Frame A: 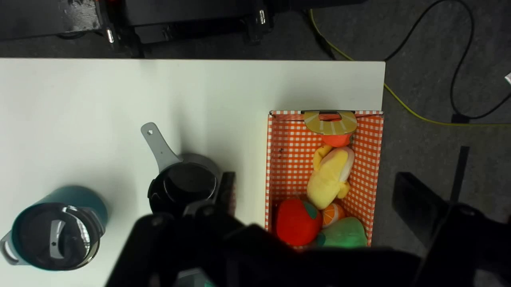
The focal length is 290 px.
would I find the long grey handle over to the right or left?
Left

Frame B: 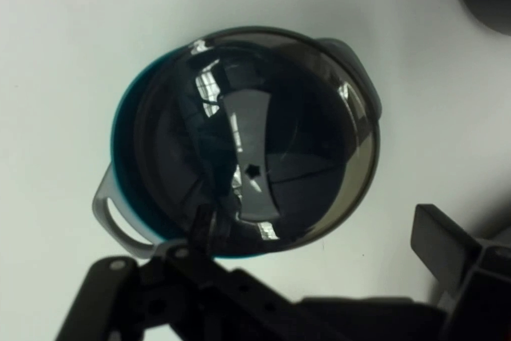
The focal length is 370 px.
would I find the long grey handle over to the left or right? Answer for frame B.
Left

